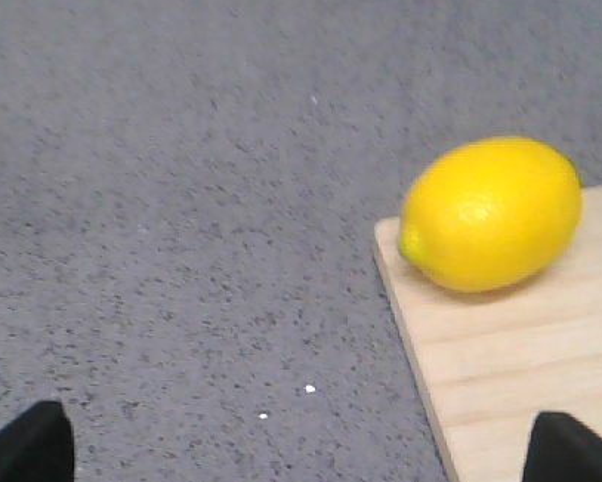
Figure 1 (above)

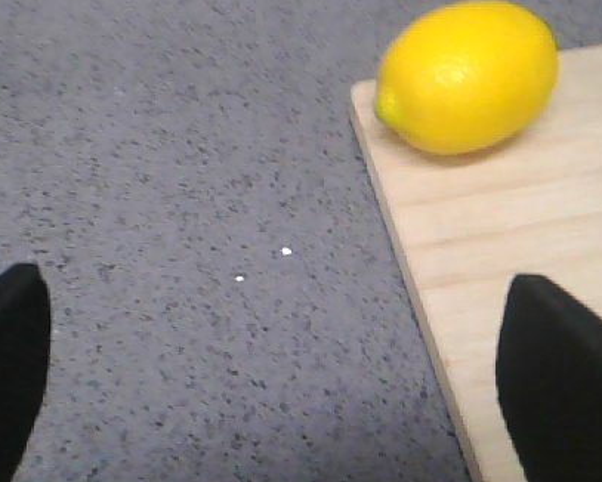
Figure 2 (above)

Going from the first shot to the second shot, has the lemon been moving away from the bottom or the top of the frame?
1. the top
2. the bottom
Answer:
2
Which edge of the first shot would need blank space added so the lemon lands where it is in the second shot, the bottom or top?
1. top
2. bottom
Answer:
2
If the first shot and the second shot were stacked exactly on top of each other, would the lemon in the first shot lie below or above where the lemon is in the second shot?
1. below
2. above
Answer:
1
